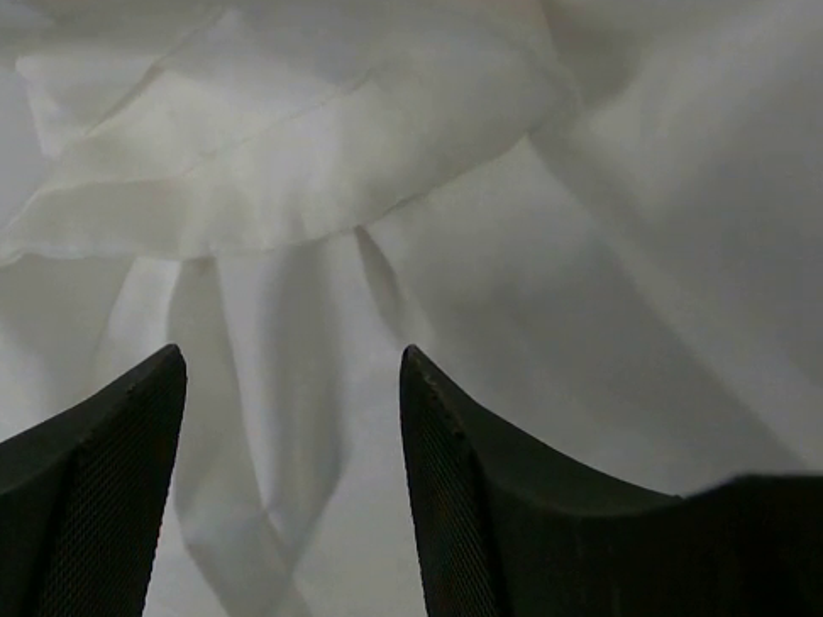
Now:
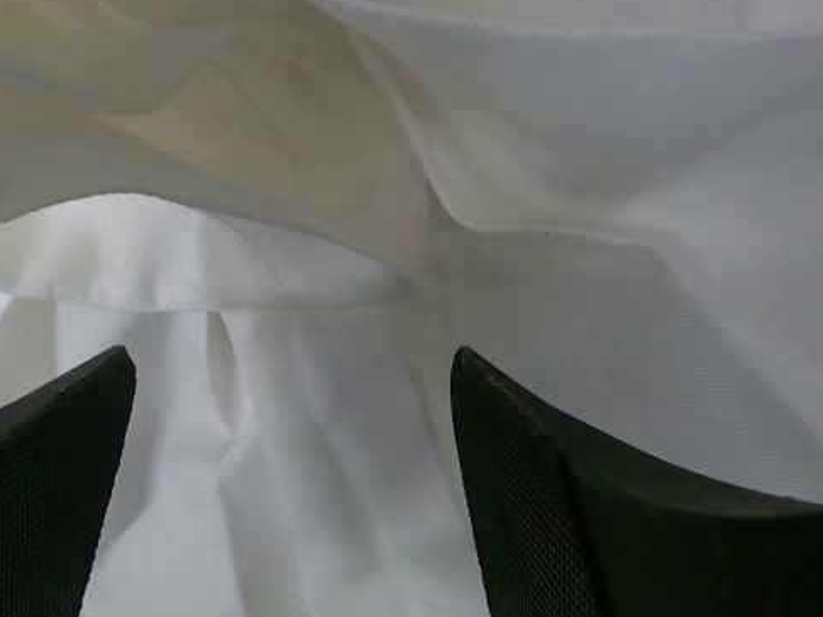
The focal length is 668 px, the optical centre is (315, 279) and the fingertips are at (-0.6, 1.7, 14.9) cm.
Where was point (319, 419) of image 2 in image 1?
[488, 314]
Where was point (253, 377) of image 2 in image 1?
[417, 289]
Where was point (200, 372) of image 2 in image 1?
[364, 298]
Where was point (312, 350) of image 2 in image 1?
[467, 237]
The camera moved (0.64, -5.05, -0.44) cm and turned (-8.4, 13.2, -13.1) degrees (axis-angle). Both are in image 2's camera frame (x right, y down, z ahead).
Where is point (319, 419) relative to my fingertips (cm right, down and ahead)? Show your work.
Match in image 1: (488, 314)
Lens distortion: small
Corrected for the turn = (488, 314) rotated by (8.4, -13.2, 13.1) degrees = (330, 237)
Disparity in y = 237 − 419 = -182 px
Pixels from centre = 237 − 279 = -42 px
Depth = (focal length × move down − pixels from centre × move ahead) / disparity = (668 × (-5.05) − (-42) × (-0.44)) / (-182) = (-3373.4 − 18.48) / (-182) = -3391.88 / (-182) = 18.6 cm
Right of the camera = (x − centre x) × depth / focal length = (319 − 315) × 18.6 / 668 = 0.1 cm
Down from the camera = (y − centre y) × depth / focal length = (419 − 279) × 18.6 / 668 = 3.9 cm
From the fingertips = (right, down, depth) − fingertips = (0.1, 3.9, 18.6) − (-0.6, 1.7, 14.9) = (0.7, 2.2, 3.7) cm
If I closed now, would that point be between the fingertips? no
